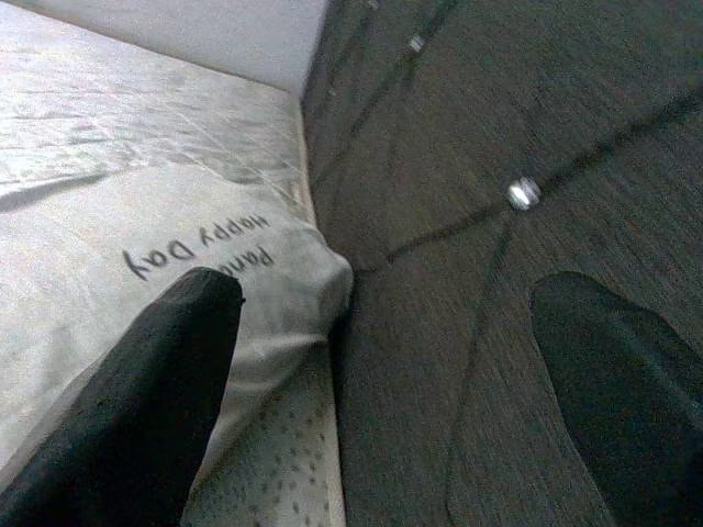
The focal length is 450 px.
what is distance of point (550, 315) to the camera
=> 3.8 inches
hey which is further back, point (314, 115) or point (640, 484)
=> point (314, 115)
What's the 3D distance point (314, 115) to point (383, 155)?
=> 19.5 inches
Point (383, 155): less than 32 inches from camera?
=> yes
